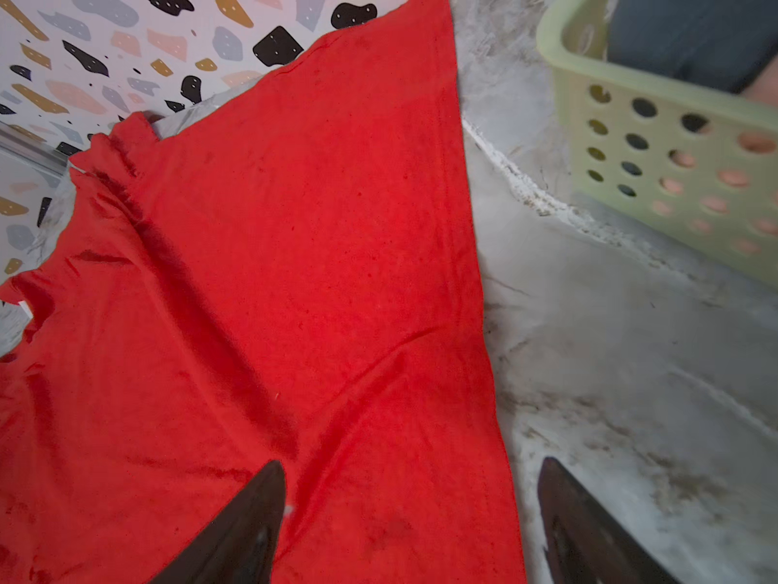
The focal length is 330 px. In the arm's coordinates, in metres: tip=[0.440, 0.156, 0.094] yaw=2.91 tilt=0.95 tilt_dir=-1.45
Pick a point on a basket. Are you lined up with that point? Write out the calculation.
Basket: pixel (761, 183)
Spot straight below the gripper: (474, 459)
Gap right in the picture ≈ 0.109 m
Gap up in the picture ≈ 0.075 m
Picture right, in the arm's axes = (cos(yaw), sin(yaw)) = (cos(2.91), sin(2.91)) = (-0.973, 0.230)
Picture up, in the arm's axes = (-sin(yaw), cos(yaw)) = (-0.230, -0.973)
Move = gap right × picture right + gap up × picture up = 0.109 × (-0.973, 0.230) + 0.075 × (-0.230, -0.973) = (-0.123, -0.048) m
New position = tip + move = (0.440, 0.156) + (-0.123, -0.048) = (0.317, 0.108) m
Length of the move = √((-0.123)² + (-0.048)²) = 0.132 m
Lined up (within 0.02 m)? 0.132 ≥ 0.02, so no
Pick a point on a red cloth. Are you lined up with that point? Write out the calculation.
Red cloth: pixel (252, 297)
Spot straight below the gripper: (474, 459)
Gap right in the picture ≈ -0.166 m
Gap up in the picture ≈ 0.105 m
Picture right, in the arm's axes = (cos(yaw), sin(yaw)) = (cos(2.91), sin(2.91)) = (-0.973, 0.230)
Picture up, in the arm's axes = (-sin(yaw), cos(yaw)) = (-0.230, -0.973)
Move = gap right × picture right + gap up × picture up = -0.166 × (-0.973, 0.230) + 0.105 × (-0.230, -0.973) = (0.137, -0.140) m
New position = tip + move = (0.440, 0.156) + (0.137, -0.140) = (0.577, 0.016) m
Length of the move = √(0.137² + (-0.140)²) = 0.196 m
Lined up (within 0.02 m)? 0.196 ≥ 0.02, so no
